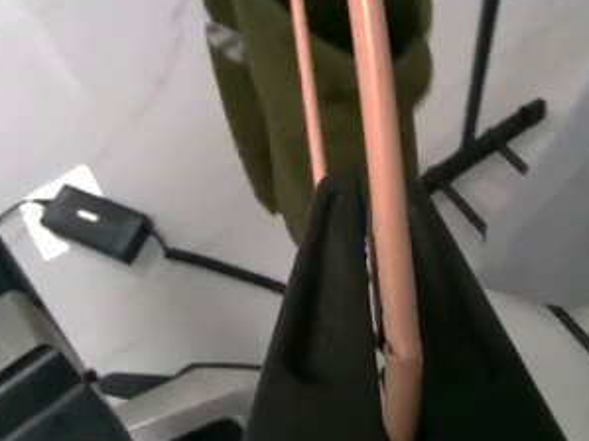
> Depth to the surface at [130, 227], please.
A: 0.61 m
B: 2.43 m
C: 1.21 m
C
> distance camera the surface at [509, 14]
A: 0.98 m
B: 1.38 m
B
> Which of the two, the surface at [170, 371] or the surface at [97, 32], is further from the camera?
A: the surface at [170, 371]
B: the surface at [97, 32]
B
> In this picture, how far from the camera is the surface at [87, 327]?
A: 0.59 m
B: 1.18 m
B
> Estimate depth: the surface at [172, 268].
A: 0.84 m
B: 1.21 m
B
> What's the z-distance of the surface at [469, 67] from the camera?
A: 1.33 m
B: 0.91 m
A
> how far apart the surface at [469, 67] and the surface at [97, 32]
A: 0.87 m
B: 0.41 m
A
